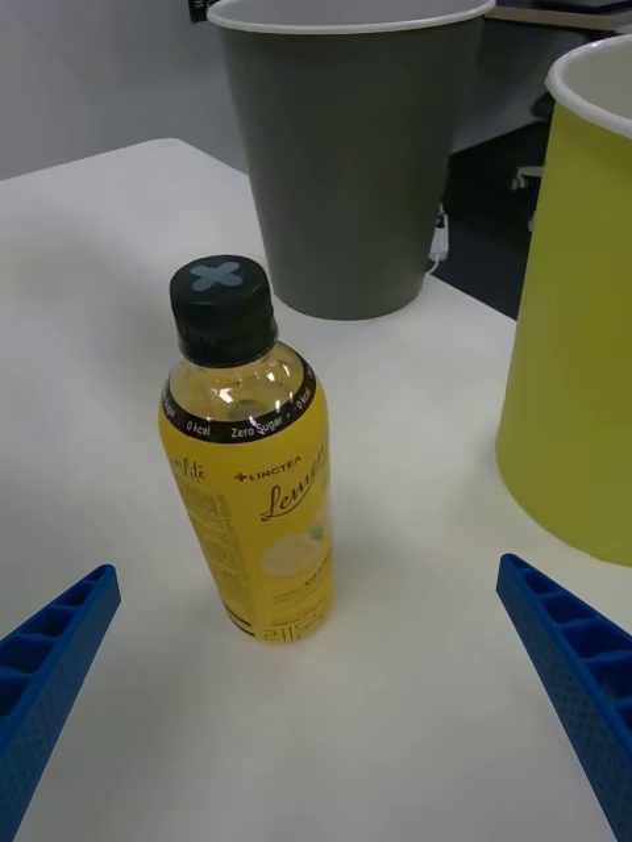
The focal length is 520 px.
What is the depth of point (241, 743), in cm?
24.9
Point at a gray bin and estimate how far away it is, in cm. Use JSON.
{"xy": [348, 138], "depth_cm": 35.9}
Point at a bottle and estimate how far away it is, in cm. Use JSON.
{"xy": [244, 434], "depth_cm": 16.8}
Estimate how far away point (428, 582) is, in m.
0.30
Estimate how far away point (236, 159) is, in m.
1.92
